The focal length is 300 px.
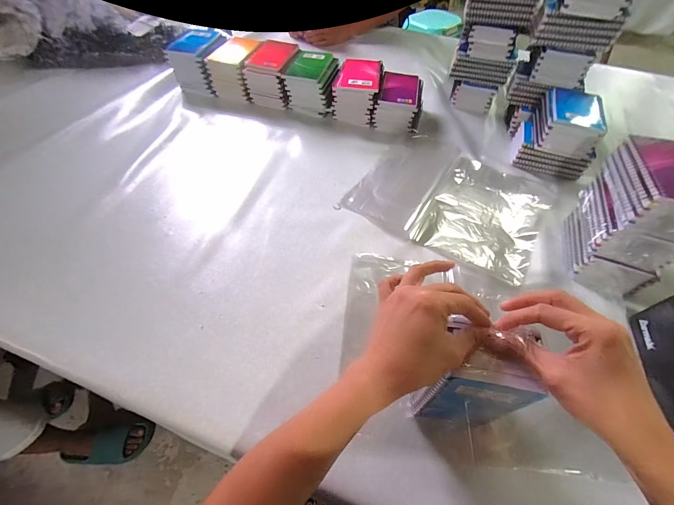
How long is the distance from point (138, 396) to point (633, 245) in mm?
650

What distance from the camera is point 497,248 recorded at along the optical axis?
49.5cm

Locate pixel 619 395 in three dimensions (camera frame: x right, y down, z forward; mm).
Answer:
(190, 96, 201)

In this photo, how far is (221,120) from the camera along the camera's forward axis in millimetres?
683

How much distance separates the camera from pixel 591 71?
0.810 meters

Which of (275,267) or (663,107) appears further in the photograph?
(663,107)

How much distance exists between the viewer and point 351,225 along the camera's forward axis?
0.514m

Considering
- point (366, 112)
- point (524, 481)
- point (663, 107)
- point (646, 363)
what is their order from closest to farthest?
point (524, 481), point (646, 363), point (366, 112), point (663, 107)

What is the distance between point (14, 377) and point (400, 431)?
1.395 m

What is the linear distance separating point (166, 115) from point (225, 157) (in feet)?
0.692

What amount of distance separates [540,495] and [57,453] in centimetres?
129.8

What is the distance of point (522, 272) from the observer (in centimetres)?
46.4

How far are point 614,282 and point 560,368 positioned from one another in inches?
12.98

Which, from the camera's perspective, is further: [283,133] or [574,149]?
[283,133]

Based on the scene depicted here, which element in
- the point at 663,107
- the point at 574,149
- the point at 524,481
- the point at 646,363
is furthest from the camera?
the point at 663,107

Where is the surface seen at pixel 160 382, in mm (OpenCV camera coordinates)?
(-211, 155, 358)

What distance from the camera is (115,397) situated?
35.7 centimetres

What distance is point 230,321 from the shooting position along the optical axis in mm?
406

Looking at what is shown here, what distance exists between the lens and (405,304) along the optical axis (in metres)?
0.243

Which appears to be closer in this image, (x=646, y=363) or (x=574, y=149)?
(x=646, y=363)

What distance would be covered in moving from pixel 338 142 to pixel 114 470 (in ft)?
3.785

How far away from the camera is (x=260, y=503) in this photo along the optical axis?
0.230m

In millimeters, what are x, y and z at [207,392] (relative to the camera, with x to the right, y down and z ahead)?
(-153, 166, 354)
